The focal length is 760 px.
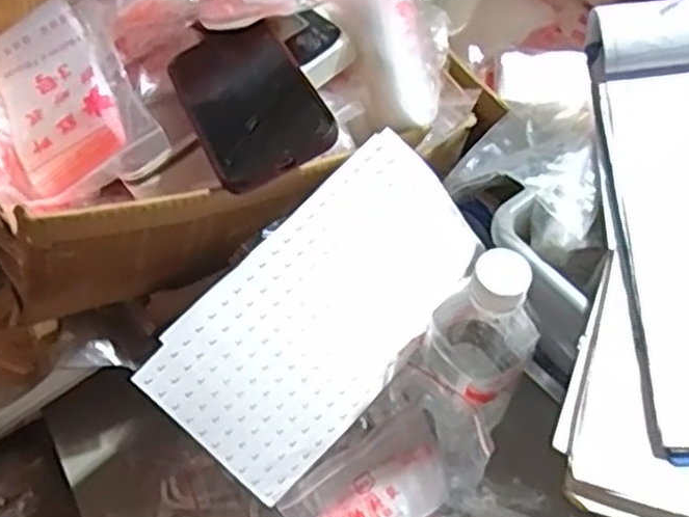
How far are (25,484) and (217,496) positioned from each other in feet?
0.689

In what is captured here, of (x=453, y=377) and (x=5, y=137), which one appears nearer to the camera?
(x=453, y=377)

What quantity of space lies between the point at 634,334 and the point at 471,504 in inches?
7.23

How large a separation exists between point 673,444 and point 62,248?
1.224ft

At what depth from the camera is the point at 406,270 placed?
1.730 ft

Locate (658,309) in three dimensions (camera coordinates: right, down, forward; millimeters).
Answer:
(196, 32, 475)

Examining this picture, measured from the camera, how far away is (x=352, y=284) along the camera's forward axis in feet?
1.683

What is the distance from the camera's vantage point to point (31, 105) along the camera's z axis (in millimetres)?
540

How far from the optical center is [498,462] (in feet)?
1.950

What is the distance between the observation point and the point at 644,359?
462 mm

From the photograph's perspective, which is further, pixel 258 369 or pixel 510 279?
pixel 258 369

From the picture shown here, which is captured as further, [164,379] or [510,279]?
[164,379]

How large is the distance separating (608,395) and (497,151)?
217mm

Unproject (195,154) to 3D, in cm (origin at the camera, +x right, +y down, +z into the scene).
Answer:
(-10.5, -7.4, 53.8)

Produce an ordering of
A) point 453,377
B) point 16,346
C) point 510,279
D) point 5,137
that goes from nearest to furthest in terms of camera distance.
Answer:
point 510,279 < point 453,377 < point 5,137 < point 16,346

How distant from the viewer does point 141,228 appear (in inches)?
18.56

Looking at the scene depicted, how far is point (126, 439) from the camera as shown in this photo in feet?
1.989

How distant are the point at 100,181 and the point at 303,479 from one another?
0.801 ft

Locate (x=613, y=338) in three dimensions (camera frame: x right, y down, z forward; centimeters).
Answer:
(16.7, 5.0, 47.2)

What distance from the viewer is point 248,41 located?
576 mm

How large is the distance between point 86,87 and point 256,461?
0.905ft

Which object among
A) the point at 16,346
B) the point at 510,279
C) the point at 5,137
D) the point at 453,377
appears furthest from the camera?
the point at 16,346

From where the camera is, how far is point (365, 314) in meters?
0.512
